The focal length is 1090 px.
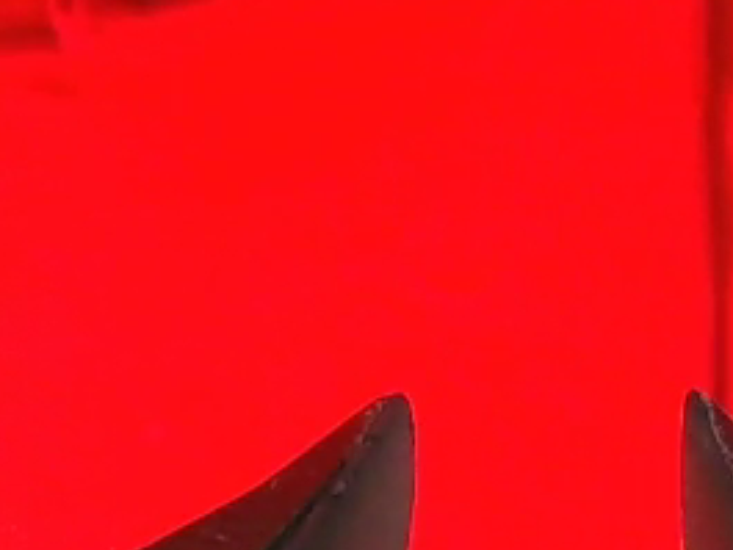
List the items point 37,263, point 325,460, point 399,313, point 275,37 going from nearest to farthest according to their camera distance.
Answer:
point 325,460 → point 275,37 → point 399,313 → point 37,263

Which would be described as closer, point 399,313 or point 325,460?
point 325,460

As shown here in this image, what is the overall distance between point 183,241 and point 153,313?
0.93 inches

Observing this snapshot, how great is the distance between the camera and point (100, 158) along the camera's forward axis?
250 millimetres

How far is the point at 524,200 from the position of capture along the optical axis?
0.214m

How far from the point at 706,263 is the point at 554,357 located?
0.042 metres

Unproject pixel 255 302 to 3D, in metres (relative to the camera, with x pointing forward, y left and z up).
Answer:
(0.254, 0.024, -0.006)

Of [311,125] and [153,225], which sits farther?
[153,225]

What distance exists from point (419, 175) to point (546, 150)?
0.028 m

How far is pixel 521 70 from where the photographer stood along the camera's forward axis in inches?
7.90

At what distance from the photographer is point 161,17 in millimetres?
221

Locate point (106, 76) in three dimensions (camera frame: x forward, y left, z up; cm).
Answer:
(23.4, 5.1, 4.0)

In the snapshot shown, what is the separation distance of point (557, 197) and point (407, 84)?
36 millimetres

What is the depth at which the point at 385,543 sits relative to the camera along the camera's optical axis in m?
0.131

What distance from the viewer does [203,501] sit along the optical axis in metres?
0.294

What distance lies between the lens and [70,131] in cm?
24.8

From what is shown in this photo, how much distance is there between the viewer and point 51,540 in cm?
32.5

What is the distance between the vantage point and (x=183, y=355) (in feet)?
0.889

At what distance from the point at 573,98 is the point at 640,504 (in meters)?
0.100

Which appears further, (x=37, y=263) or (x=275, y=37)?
(x=37, y=263)

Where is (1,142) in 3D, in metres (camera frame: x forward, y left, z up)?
(0.258, 0.078, 0.029)

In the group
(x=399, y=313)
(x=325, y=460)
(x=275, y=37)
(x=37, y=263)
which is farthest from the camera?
(x=37, y=263)

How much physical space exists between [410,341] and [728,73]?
0.093m
